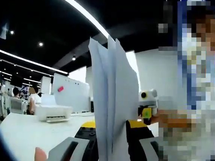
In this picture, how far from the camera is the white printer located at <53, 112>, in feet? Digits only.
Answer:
2.0
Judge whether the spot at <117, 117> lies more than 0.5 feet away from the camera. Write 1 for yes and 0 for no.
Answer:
0
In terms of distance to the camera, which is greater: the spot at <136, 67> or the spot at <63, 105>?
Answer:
spot at <136, 67>
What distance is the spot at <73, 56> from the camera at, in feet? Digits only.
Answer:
10.1
